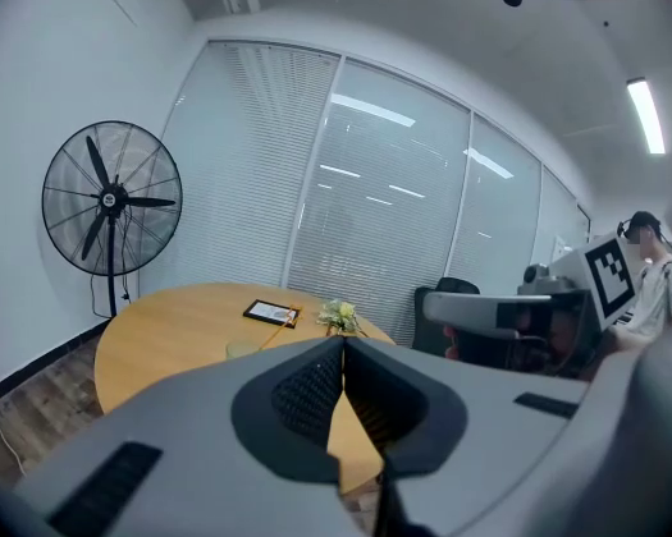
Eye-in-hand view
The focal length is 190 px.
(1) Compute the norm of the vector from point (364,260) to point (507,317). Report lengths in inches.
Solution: 43.7 inches.
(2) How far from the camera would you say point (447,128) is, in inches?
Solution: 42.5 inches.
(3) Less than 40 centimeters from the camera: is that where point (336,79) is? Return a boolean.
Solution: False
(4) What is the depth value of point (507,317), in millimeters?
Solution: 114 millimeters.
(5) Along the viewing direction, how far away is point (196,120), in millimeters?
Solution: 887 millimeters.
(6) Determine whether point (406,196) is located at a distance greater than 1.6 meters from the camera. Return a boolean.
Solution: False
